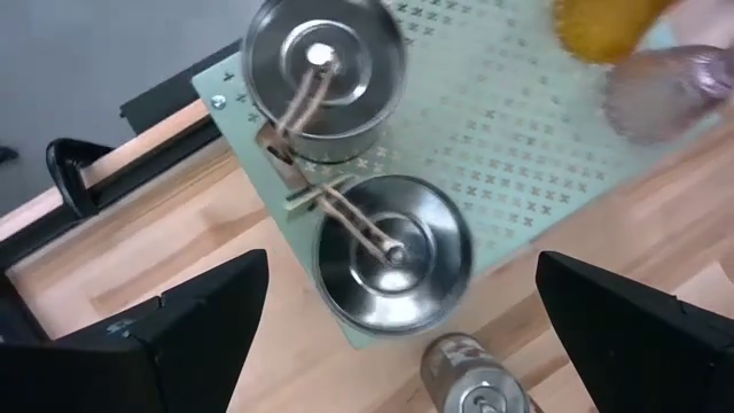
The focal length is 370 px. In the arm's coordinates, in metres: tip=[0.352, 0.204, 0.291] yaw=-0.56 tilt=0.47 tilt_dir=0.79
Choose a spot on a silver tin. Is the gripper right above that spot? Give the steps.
Silver tin: pixel (391, 299)
Where the gripper would land: (378, 266)
Gap right in the image ≈ 0.006 m
Gap up in the image ≈ -0.015 m
Image right, in the arm's axes = (cos(yaw), sin(yaw)) = (cos(-0.56), sin(-0.56)) = (0.847, -0.531)
Image up, in the arm's axes = (-sin(yaw), cos(yaw)) = (0.531, 0.847)
Move = gap right · image right + gap up · image up = 0.006 · (0.847, -0.531) + (-0.015) · (0.531, 0.847) = (-0.003, -0.016) m
Goal = tip + move = (0.352, 0.204) + (-0.003, -0.016) = (0.349, 0.188) m
Length of the move = √((-0.003)² + (-0.016)²) = 0.016 m
Lined up (within 0.02 m)? 0.016 < 0.02, so yes
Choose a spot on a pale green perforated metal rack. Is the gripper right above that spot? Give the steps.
Pale green perforated metal rack: pixel (498, 131)
Where the gripper would land: (378, 266)
Gap right in the image ≈ 0.096 m
Gap up in the image ≈ 0.091 m
Image right, in the arm's axes = (cos(yaw), sin(yaw)) = (cos(-0.56), sin(-0.56)) = (0.847, -0.531)
Image up, in the arm's axes = (-sin(yaw), cos(yaw)) = (0.531, 0.847)
Move = gap right · image right + gap up · image up = 0.096 · (0.847, -0.531) + 0.091 · (0.531, 0.847) = (0.130, 0.026) m
Goal = tip + move = (0.352, 0.204) + (0.130, 0.026) = (0.482, 0.230) m
Length of the move = √(0.130² + 0.026²) = 0.133 m
Lined up (within 0.02 m)? 0.133 ≥ 0.02, so no
